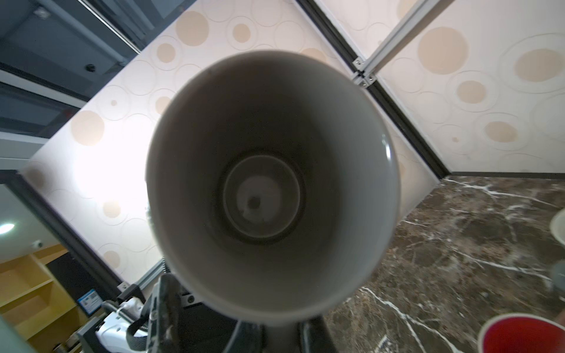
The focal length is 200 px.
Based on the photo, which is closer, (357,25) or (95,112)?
(357,25)

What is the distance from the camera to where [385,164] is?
6.9 centimetres

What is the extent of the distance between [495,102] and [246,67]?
0.60m

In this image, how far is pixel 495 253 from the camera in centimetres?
36.8

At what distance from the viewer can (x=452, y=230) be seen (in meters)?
0.47

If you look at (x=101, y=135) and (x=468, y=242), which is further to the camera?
(x=101, y=135)

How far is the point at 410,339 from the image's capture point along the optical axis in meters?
0.07

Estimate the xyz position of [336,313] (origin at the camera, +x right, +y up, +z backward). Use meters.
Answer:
(0.146, -0.354, -0.537)

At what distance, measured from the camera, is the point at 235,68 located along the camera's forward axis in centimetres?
6.7

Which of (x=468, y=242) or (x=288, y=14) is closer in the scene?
(x=468, y=242)

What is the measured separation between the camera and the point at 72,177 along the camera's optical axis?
622mm

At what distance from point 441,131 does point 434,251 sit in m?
0.34

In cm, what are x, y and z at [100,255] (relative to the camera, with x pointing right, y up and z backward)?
(-58.7, -24.4, -63.5)

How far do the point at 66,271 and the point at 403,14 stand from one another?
1.24 metres

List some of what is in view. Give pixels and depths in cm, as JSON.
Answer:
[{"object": "blue-and-white panel", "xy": [89, 301], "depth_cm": 71.2}]

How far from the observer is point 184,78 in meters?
0.64

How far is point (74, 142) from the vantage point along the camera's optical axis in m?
0.62

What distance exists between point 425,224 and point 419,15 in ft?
1.54
